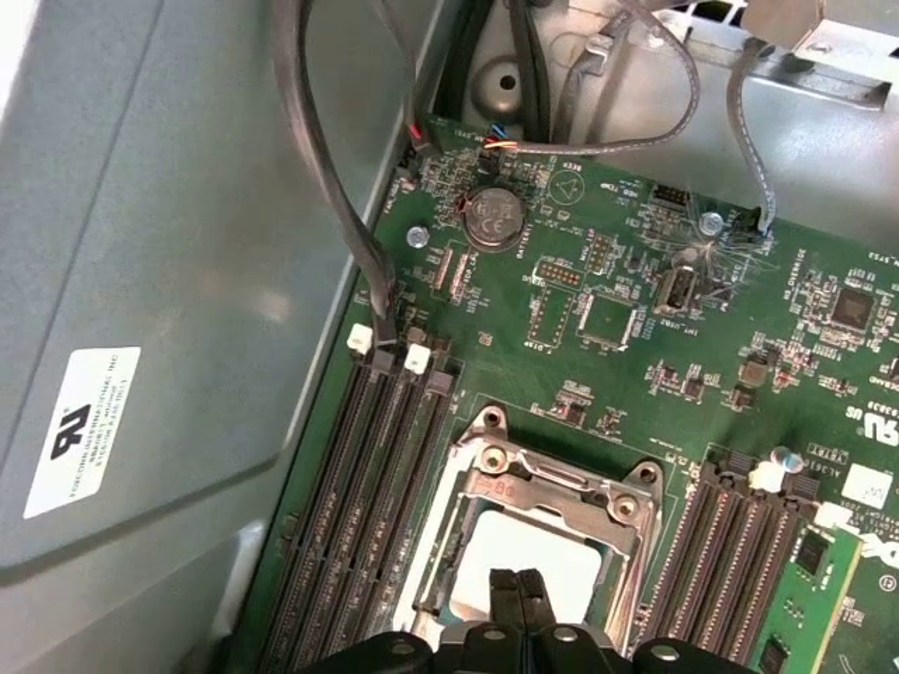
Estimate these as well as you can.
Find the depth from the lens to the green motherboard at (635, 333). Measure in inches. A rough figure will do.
about 7 inches
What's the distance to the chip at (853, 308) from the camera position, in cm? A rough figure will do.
about 18 centimetres
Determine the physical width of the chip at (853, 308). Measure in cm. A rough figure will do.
about 1 centimetre
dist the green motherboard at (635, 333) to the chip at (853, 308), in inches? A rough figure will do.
about 3 inches
